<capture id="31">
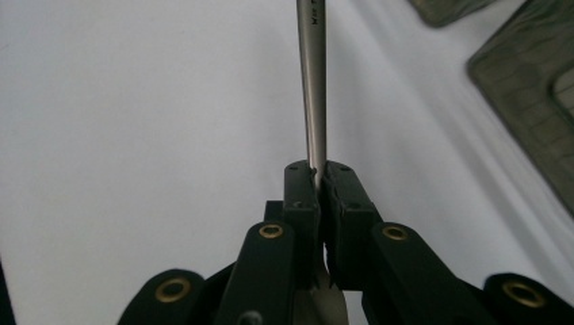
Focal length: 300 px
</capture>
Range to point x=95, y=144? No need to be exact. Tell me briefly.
16 cm or so.
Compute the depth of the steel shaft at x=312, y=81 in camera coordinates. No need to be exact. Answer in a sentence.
The steel shaft at x=312, y=81 sits about 9 cm away.
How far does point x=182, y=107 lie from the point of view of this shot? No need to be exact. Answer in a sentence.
I'd say 16 cm.
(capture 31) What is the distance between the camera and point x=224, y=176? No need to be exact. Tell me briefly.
15 cm from the camera.
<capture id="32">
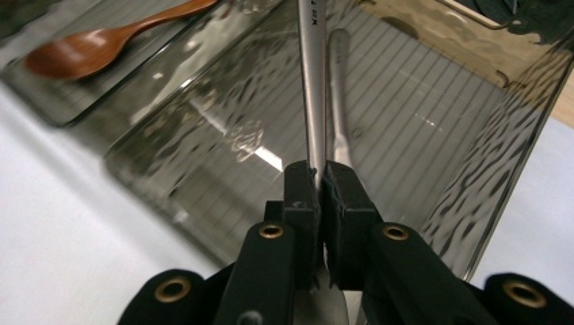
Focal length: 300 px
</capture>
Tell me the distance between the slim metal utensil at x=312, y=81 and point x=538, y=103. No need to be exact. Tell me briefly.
Approximately 16 cm.
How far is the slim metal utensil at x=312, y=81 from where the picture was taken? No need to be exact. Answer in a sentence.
The camera is 9 cm from the slim metal utensil at x=312, y=81.
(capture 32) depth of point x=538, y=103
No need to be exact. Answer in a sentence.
It's about 17 cm away.
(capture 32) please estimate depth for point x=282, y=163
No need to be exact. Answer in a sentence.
It's about 21 cm away.
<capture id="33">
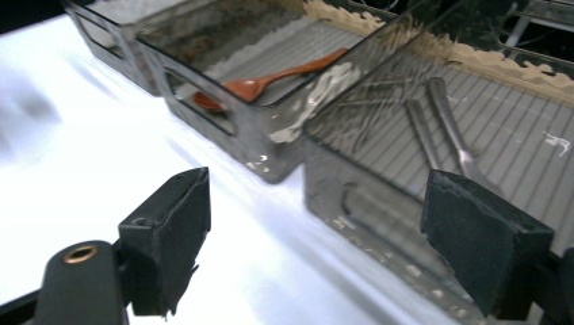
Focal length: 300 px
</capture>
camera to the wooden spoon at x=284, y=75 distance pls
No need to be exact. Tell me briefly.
Approximately 30 cm.
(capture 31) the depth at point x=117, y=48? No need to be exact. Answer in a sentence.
Point x=117, y=48 sits about 17 cm away.
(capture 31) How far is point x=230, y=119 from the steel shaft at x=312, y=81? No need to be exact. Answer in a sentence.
It comes to 8 cm.
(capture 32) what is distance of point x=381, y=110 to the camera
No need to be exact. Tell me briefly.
About 23 cm from the camera.
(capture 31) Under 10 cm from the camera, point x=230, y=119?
nope
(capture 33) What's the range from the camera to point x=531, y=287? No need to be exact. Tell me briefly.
Estimated at 6 cm.
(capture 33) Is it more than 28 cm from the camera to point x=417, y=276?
nope
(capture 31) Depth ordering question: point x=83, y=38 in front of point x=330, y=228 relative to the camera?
nope
